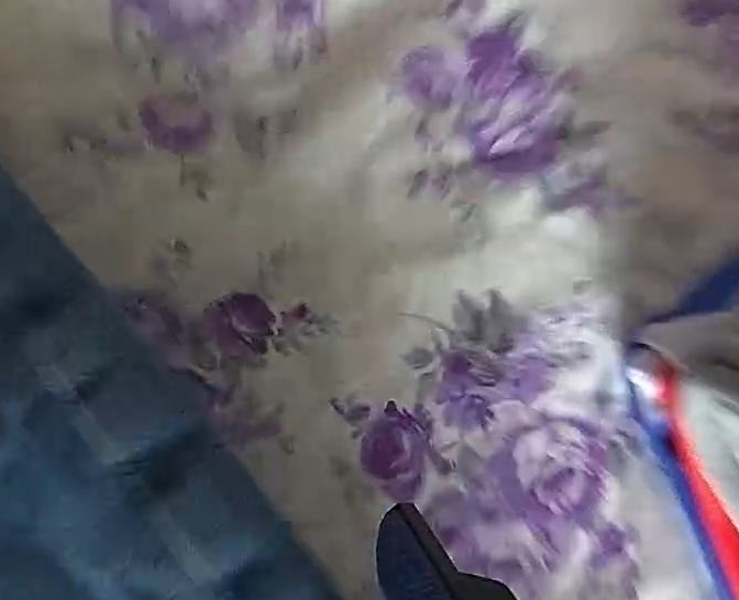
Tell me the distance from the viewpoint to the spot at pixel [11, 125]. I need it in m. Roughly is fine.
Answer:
around 0.15 metres
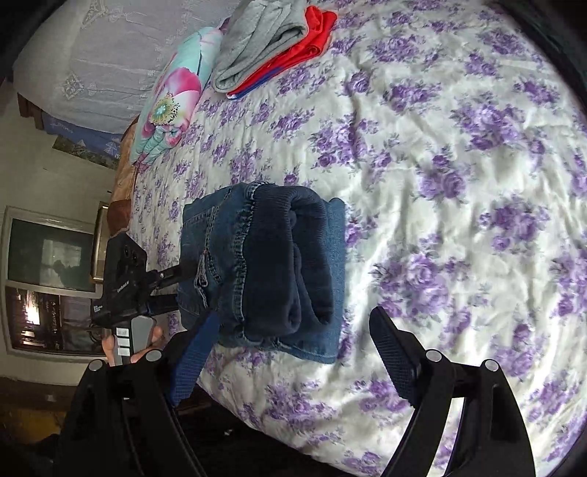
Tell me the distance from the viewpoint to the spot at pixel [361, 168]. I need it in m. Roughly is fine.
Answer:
around 0.20 metres
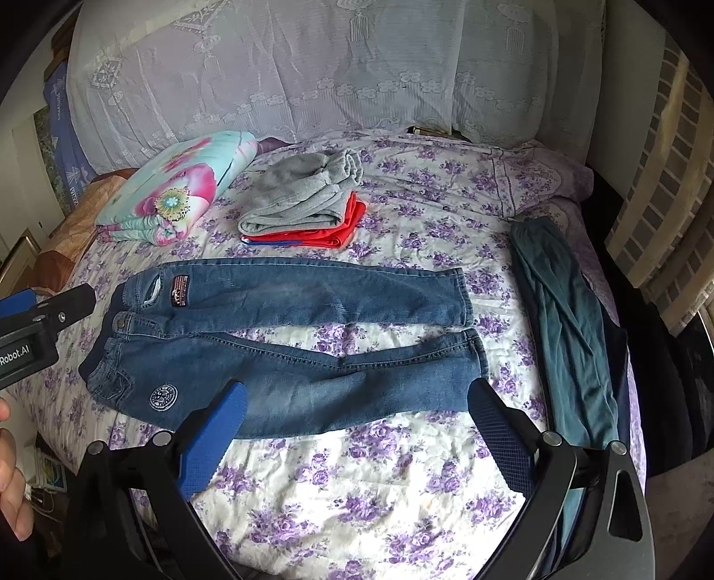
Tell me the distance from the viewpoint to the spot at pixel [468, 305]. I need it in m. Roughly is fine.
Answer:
around 0.41 metres
